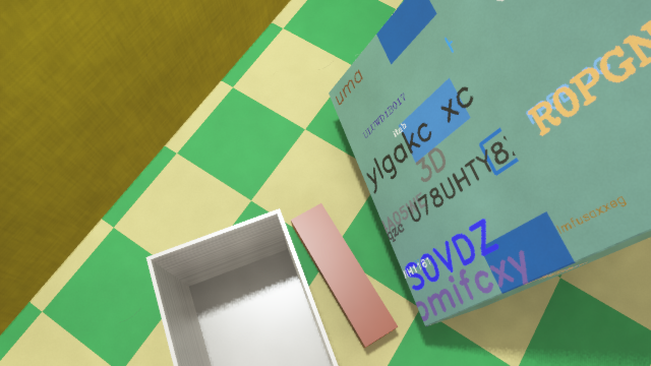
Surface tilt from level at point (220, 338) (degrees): 0
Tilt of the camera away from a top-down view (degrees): 22
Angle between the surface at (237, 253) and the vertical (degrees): 0
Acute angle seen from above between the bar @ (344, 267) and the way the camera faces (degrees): 30
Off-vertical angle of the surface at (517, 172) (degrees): 32
